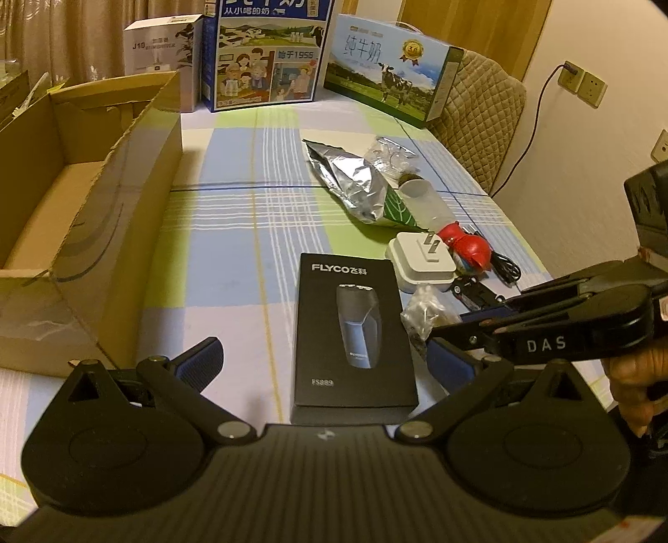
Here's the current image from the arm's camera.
Given the black shaver box near (355, 334) and the open carton near (83, 217), return the one farther from the camera.
the black shaver box
Could you work out the distance between the open carton near (83, 217) and the black shaver box near (355, 334)?
18.5 cm
I need the actual distance from the spot at (406, 203) to the spot at (126, 378), not the on-screen one.
39.2 cm
Which one is farther, camera-wise: the spot at (406, 203) or the spot at (126, 378)?
the spot at (406, 203)
Report the depth value at the spot at (360, 227).
36.0 cm
in the picture how much farther away the spot at (411, 23) is than the spot at (325, 273)
36.1 cm
Give me the depth of the spot at (122, 131).
33.8 cm
Please verify whether the lens is less than 20 cm from the spot at (254, 213).
nope
